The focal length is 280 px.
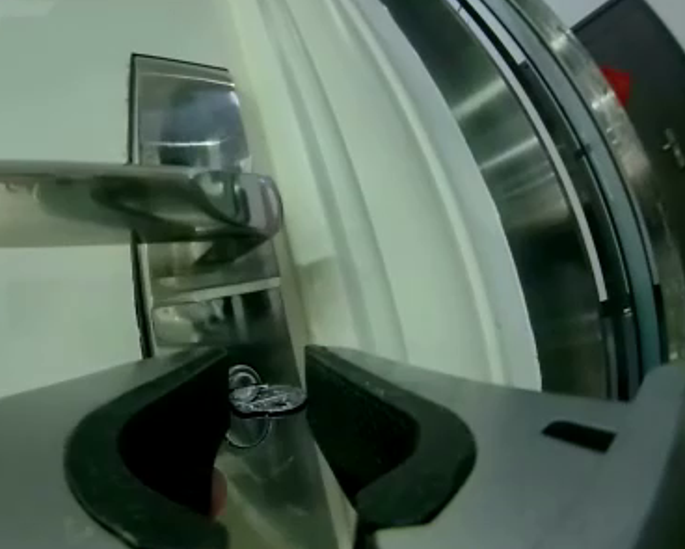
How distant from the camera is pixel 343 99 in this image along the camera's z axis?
0.519 ft

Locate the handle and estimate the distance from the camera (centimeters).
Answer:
[34, 205], 4.2 centimeters

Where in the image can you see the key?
[263,395]

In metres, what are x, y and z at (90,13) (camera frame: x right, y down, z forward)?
(-0.150, -0.163, 0.080)

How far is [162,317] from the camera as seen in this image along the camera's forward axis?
0.097 metres

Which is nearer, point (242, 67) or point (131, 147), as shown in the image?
point (131, 147)

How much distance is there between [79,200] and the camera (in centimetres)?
4.8

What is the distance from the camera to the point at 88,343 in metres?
0.079

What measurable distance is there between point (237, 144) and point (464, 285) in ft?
0.514

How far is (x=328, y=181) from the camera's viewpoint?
143mm

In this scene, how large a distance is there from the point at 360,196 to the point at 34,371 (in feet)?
0.550

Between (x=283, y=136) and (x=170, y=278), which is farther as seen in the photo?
(x=283, y=136)

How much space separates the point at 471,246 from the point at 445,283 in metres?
0.040

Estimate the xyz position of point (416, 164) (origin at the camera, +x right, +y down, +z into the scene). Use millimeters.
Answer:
(49, -68, 173)

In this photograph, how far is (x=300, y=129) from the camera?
0.461 feet

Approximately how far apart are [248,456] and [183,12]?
285 mm

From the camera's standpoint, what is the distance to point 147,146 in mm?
102

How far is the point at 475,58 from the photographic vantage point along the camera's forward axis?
12.20 inches

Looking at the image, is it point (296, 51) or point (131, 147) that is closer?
point (131, 147)
